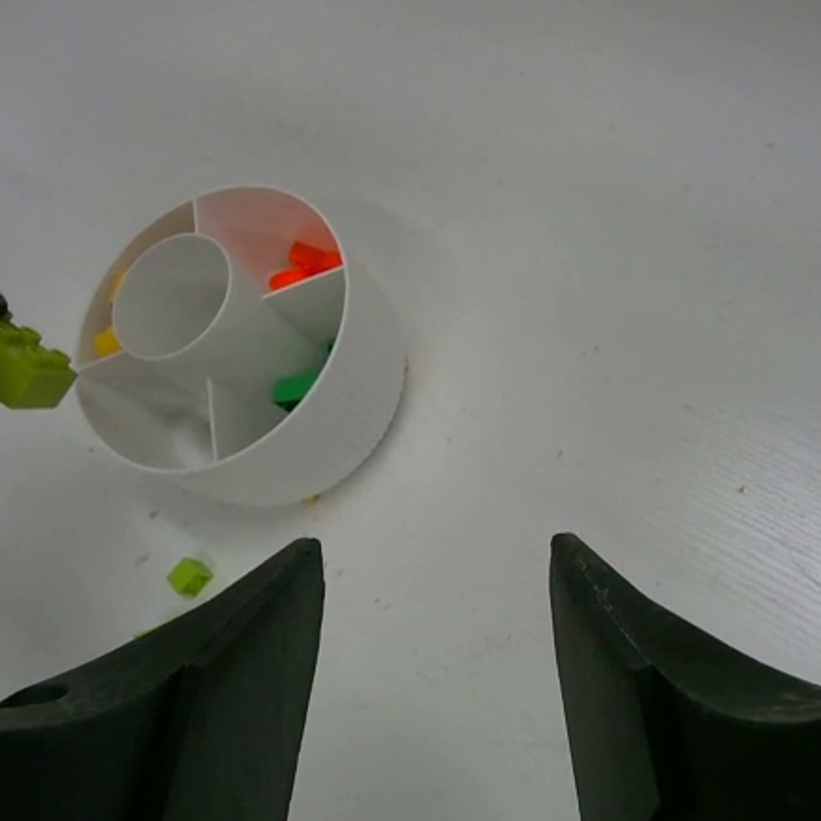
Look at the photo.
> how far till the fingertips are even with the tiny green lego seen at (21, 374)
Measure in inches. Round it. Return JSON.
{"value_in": 5}
